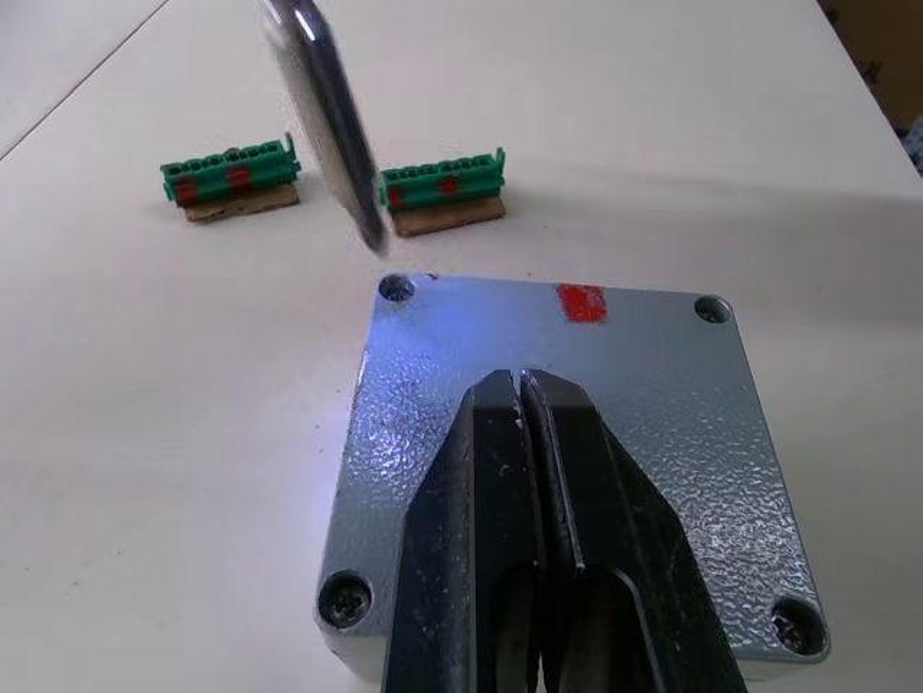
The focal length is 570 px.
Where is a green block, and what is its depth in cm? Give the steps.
Pixel: (472, 176)
Edge pixels: (439, 163), (446, 202)
Span in pixels = √((446 - 439)² + (202 - 163)²) = 40 px
Real span ≈ 1.5 cm
Distance = focal length × real span / span in pixels = 570 × 1.5 / 40 = 21.4 cm
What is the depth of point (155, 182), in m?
0.226
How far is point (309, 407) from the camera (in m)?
0.167
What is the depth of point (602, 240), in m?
0.217
